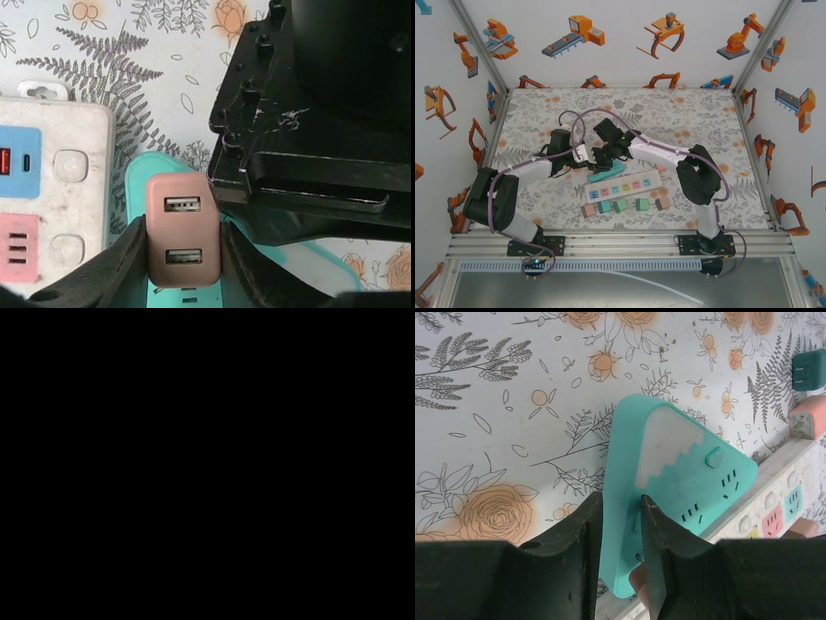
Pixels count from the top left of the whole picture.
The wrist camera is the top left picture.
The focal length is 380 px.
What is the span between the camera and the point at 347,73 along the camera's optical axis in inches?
3.32

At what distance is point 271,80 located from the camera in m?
0.11

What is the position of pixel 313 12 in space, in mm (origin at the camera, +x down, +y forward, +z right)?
(-30, 82, 23)

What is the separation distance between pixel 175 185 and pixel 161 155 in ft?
0.20

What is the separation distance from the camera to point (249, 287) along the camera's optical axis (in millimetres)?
80

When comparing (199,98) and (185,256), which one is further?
(199,98)

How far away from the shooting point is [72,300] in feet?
0.22

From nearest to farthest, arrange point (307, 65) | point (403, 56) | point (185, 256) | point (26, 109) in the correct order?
point (403, 56) → point (307, 65) → point (185, 256) → point (26, 109)

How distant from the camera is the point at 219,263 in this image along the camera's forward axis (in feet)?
0.42

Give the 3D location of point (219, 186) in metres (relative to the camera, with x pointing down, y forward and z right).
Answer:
(0.009, 0.102, 0.004)

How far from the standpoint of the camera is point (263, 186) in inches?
4.28

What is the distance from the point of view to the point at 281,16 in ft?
0.43

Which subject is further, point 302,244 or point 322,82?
point 302,244

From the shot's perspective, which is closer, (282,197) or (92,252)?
(282,197)

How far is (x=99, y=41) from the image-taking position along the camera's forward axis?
21.1 centimetres

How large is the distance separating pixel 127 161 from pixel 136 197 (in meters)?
0.04

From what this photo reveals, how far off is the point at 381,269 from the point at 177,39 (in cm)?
19.6

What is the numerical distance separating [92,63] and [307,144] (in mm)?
154

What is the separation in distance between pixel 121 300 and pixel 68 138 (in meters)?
0.13

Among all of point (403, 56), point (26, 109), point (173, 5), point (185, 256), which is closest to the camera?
point (403, 56)

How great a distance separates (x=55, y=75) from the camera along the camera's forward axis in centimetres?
20.7

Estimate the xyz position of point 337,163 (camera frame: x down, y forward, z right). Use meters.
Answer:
(0.002, 0.089, 0.031)
